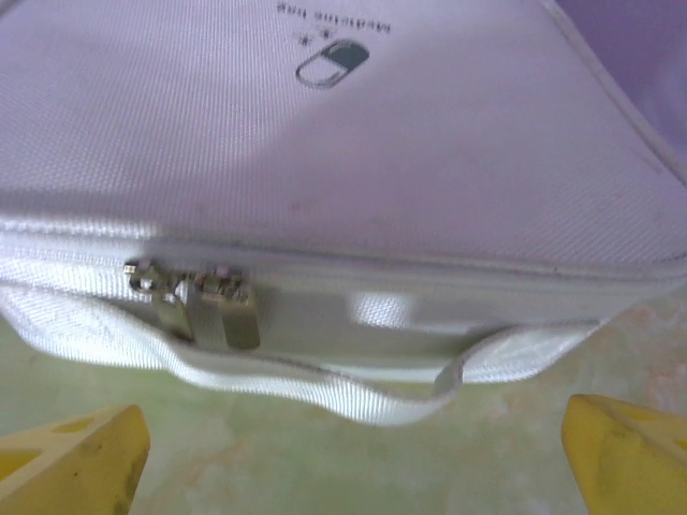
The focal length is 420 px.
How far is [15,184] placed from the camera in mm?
101

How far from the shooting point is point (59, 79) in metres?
0.127

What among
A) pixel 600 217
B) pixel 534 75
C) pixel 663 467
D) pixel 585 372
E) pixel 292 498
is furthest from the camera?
pixel 585 372

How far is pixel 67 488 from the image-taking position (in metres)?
0.069

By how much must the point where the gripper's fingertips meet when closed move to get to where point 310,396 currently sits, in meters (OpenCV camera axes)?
(-0.013, 0.006, 0.036)

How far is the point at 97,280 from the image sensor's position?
11.0cm

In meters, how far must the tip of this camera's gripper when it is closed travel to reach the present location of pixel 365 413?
0.034

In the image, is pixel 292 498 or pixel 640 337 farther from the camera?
pixel 640 337

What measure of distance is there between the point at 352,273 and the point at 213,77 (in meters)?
0.087

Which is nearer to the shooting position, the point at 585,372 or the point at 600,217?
the point at 600,217

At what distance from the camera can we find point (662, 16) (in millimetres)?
267

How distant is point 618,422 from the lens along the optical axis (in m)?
0.076

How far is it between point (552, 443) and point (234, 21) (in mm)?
219

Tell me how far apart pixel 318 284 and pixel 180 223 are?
0.038 meters

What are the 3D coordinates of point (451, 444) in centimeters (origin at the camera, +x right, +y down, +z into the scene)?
(4.3, 7.7, 17.1)

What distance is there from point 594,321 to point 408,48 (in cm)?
12.9

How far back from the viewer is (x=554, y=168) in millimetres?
139

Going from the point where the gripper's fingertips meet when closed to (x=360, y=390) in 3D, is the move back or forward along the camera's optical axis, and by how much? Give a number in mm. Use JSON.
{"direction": "forward", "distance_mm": 25}

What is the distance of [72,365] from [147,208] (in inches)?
4.10

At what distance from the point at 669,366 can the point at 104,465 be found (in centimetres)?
24.9

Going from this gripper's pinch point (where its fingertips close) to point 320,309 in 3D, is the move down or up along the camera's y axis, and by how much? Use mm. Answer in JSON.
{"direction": "up", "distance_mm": 22}

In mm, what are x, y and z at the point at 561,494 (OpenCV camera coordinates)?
(86, 94, 165)

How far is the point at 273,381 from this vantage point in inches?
4.95

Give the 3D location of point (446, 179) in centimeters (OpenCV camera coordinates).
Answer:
(3.0, -2.4, 12.8)

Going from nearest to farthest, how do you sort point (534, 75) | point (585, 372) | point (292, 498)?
point (292, 498) < point (534, 75) < point (585, 372)

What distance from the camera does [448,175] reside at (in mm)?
129

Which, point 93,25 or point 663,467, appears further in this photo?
point 93,25
